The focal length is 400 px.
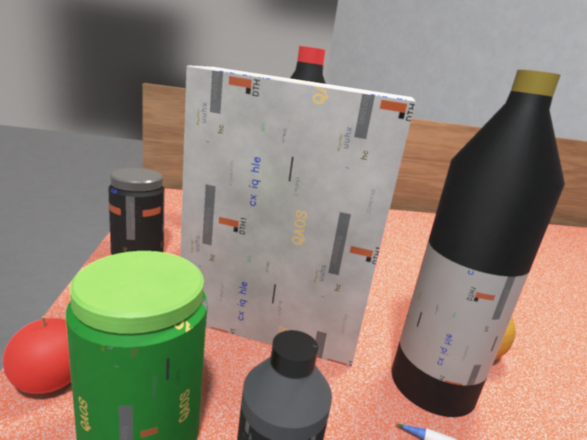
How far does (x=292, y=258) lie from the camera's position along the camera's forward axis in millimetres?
398

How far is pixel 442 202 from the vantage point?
34.8cm

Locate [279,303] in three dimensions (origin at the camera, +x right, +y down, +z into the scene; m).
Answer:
(-0.014, 0.089, 0.419)

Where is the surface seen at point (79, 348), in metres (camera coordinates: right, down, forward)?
(-0.129, 0.077, 0.238)

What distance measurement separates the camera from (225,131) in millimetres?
370

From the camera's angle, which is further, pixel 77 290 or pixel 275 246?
pixel 275 246

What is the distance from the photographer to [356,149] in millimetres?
348

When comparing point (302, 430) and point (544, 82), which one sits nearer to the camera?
point (302, 430)

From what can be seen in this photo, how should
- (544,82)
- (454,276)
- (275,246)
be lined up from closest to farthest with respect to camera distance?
(544,82) < (454,276) < (275,246)

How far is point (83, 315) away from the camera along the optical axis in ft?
0.764

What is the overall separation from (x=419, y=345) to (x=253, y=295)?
173mm

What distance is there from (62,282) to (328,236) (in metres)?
1.840

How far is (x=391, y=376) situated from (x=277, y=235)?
194mm

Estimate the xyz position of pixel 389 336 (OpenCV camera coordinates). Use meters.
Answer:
(0.117, 0.142, 0.484)

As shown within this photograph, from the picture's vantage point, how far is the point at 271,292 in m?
0.417

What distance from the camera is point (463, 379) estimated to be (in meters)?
0.361

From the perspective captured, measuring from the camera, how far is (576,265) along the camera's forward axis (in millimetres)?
780

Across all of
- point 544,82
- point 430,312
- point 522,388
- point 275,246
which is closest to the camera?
point 544,82

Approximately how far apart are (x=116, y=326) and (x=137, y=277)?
0.042 meters

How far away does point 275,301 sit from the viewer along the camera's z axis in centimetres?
41.9

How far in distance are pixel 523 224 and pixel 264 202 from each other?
22.1 cm

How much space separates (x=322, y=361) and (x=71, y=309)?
26.4cm
